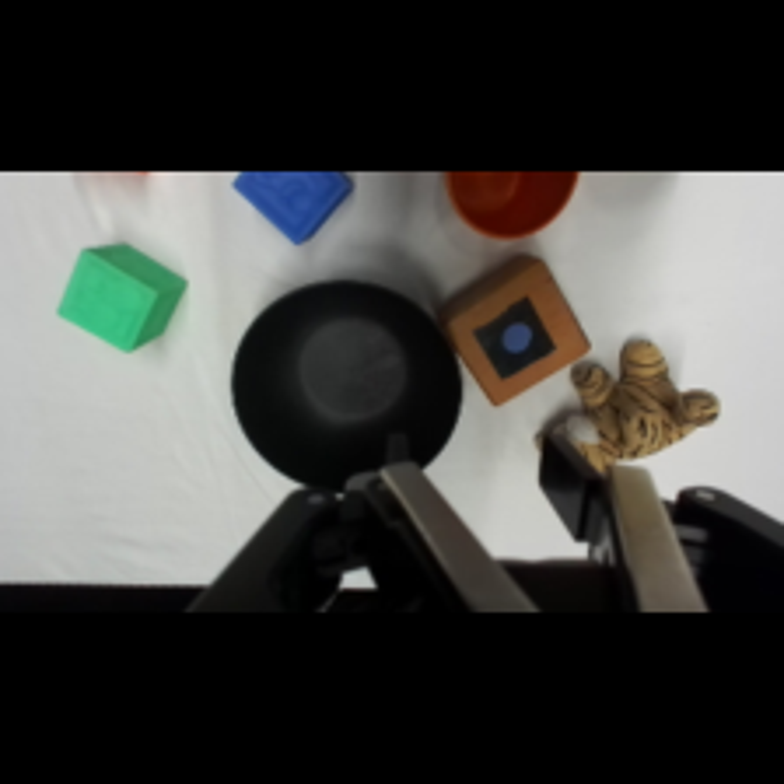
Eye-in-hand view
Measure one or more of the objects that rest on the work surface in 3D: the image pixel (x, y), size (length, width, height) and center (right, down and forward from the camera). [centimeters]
1. green block: [117, 292], [6.0, 6.0, 5.3], [-20.0, -7.4, 32.9] cm
2. tiger plush toy: [642, 414], [9.6, 8.7, 7.9], [19.6, 1.8, 35.0] cm
3. black bowl: [323, 379], [17.2, 16.0, 5.5], [-3.6, -0.8, 35.3] cm

